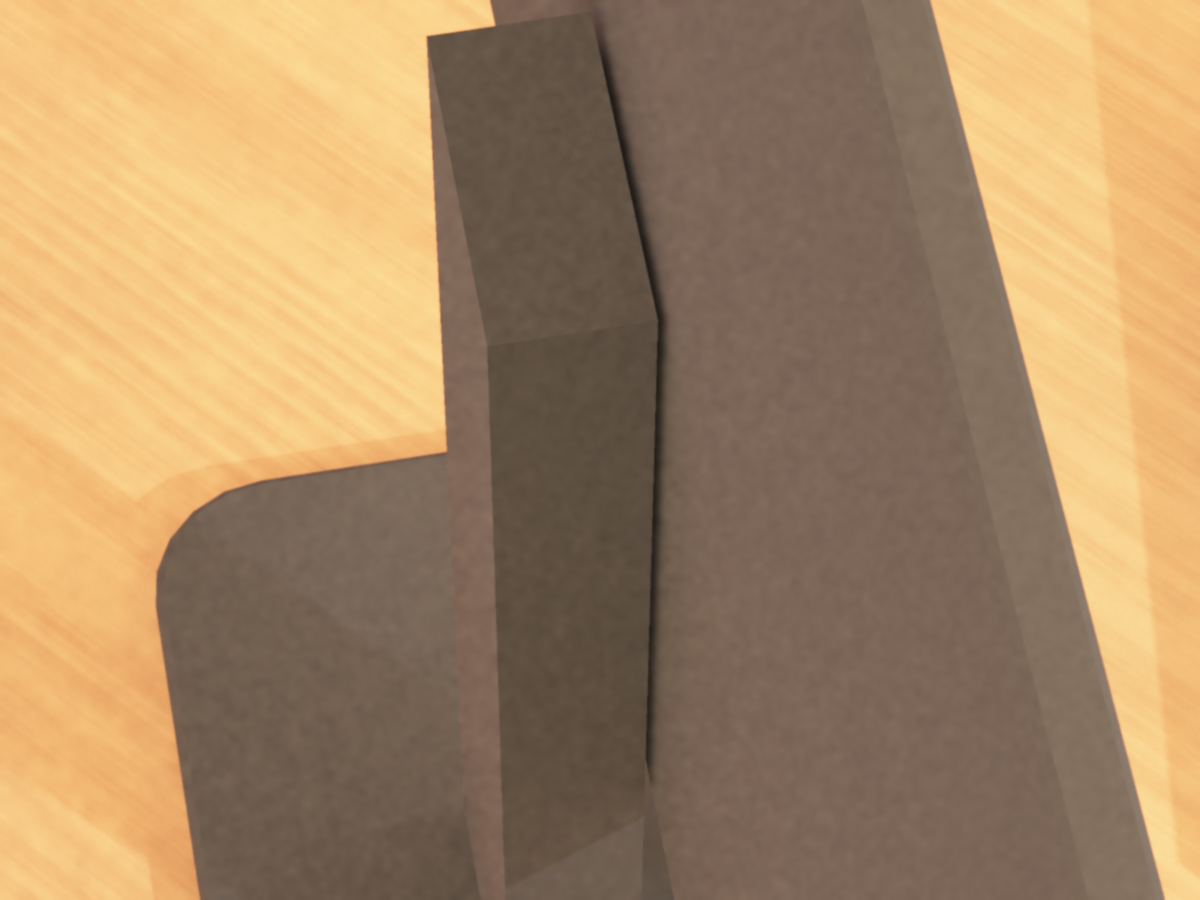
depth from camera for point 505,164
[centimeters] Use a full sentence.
Point 505,164 sits 69.8 centimeters from the camera.
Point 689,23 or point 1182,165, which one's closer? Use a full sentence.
Looking at point 1182,165 and point 689,23, what sits nearer the lens is point 689,23.
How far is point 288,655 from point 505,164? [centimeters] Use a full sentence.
From point 288,655 to point 505,164 it is 28.0 centimeters.
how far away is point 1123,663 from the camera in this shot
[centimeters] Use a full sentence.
The distance between the lens and point 1123,663 is 97.2 centimeters.
